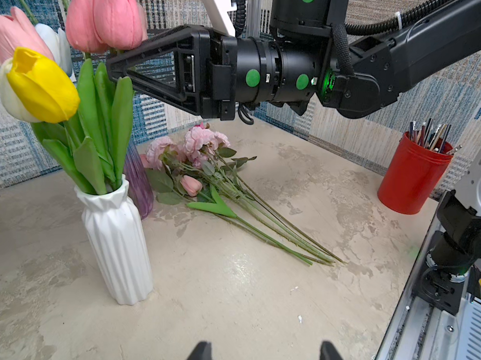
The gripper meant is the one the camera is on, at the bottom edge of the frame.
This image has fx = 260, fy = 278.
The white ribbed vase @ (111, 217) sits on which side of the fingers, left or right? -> Going by the photo, left.
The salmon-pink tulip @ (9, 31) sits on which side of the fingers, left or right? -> Going by the photo, left.
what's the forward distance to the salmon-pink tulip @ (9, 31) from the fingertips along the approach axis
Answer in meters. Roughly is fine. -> About 0.15 meters.
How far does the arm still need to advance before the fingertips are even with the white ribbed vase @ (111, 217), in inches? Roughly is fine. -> Looks like 8 inches.
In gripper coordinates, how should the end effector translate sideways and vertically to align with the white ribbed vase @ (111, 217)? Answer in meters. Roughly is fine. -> Shift 0.17 meters left and 0.05 meters down.
